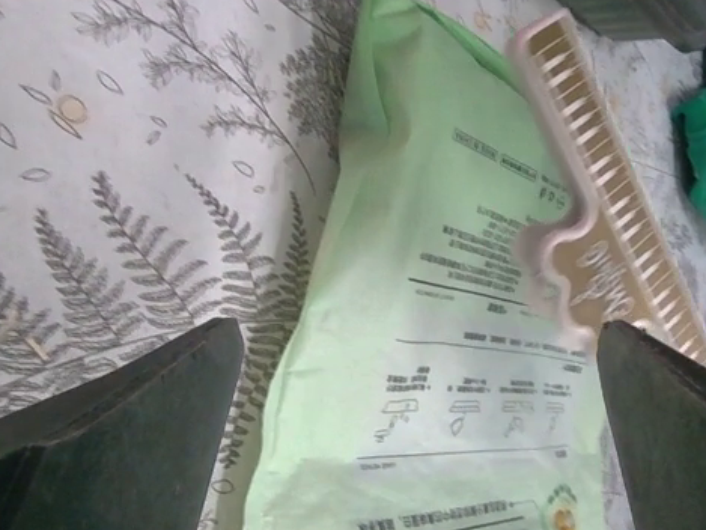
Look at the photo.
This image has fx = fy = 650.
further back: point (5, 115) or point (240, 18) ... point (240, 18)
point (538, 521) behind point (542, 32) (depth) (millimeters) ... 169
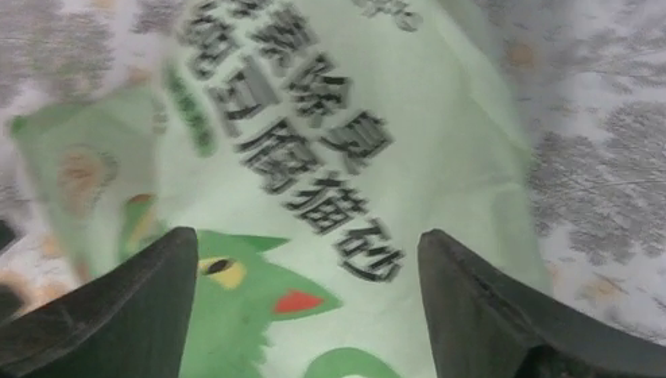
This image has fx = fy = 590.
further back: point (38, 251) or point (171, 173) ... point (38, 251)
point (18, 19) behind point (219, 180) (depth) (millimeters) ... 123
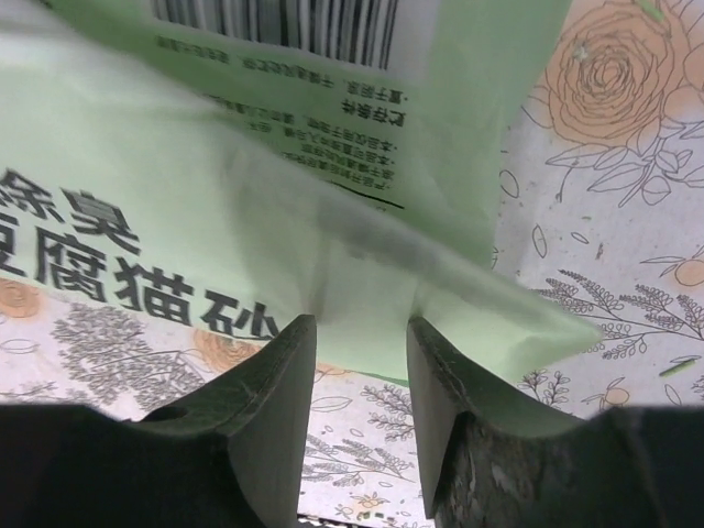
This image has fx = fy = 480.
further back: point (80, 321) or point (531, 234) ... point (80, 321)
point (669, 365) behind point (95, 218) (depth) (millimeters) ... 35
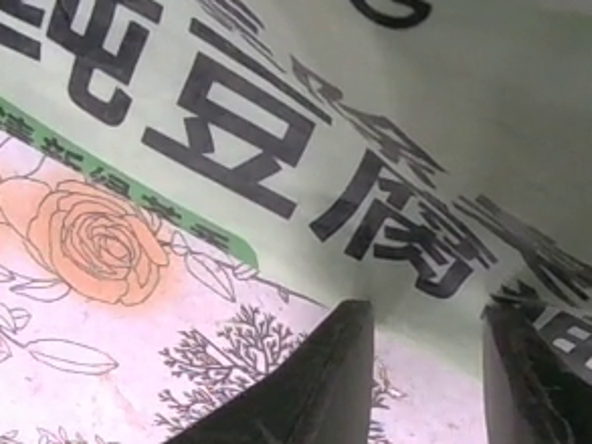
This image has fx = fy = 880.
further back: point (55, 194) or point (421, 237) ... point (55, 194)
